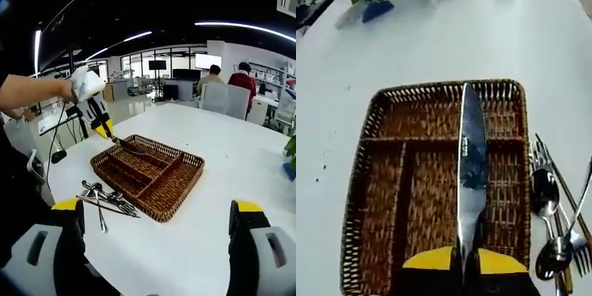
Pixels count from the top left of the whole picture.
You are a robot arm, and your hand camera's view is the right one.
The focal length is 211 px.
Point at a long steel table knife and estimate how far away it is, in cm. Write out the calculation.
Location: (471, 176)
Opposite edges: (457, 183), (486, 183)
Apparent size = 486 - 457 = 29 px
Actual size ≈ 1.8 cm
Distance = focal length * actual size / apparent size = 211 * 1.8 / 29 = 13.1 cm
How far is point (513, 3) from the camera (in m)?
0.477
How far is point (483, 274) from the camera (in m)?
0.077
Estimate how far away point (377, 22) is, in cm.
55.7
